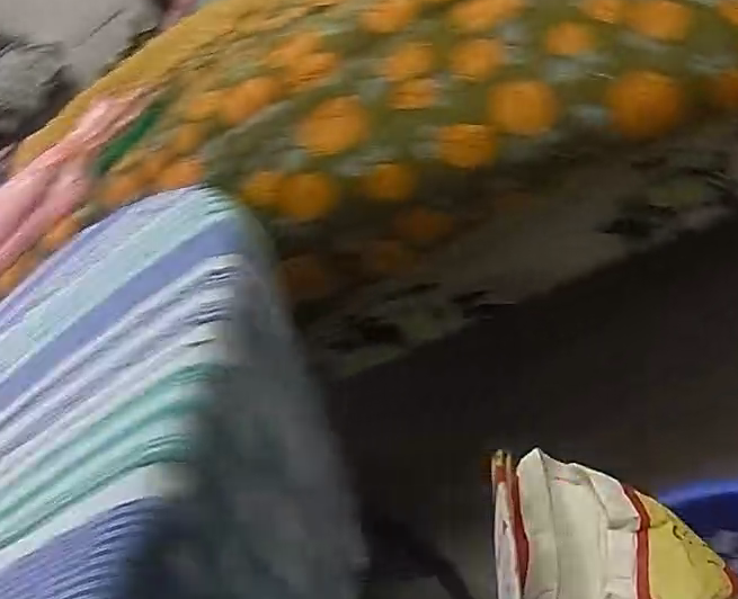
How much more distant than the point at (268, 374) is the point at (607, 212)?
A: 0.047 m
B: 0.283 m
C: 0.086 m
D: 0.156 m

B

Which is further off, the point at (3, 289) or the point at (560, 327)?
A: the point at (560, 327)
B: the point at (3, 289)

A

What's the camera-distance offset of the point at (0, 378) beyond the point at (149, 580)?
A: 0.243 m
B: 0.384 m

A

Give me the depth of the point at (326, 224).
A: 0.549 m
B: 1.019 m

A

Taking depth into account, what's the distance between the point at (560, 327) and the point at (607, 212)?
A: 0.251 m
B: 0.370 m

A

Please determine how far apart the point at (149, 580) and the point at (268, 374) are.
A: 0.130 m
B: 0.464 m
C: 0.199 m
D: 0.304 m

A

